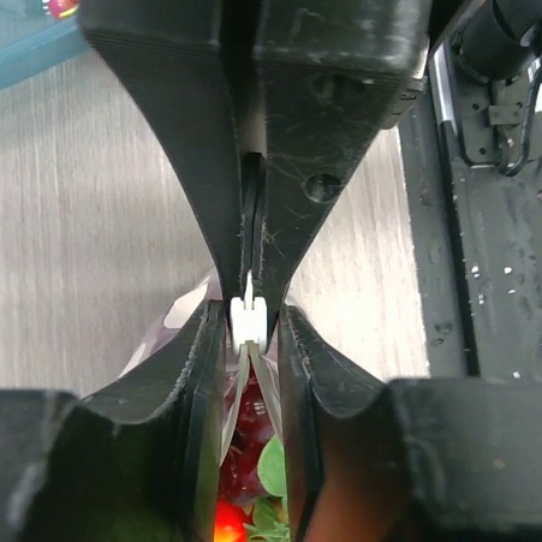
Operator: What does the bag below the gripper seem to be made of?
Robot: Clear plastic
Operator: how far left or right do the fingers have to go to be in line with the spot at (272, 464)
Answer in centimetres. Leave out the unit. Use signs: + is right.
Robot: +0.7
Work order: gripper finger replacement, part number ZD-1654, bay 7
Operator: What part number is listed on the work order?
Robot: ZD-1654
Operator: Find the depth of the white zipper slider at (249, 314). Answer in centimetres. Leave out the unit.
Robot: 13.2
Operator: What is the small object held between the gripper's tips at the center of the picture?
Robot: A zipper slider on a bag
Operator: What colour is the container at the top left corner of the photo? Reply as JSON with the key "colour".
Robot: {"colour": "blue"}
